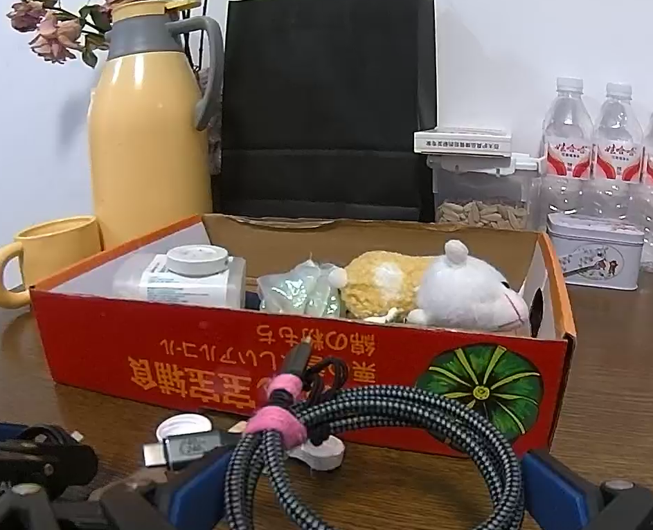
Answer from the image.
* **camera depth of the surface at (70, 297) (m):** 0.289
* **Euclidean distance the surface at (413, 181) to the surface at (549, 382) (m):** 0.373
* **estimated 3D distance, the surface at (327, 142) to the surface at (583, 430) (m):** 0.434
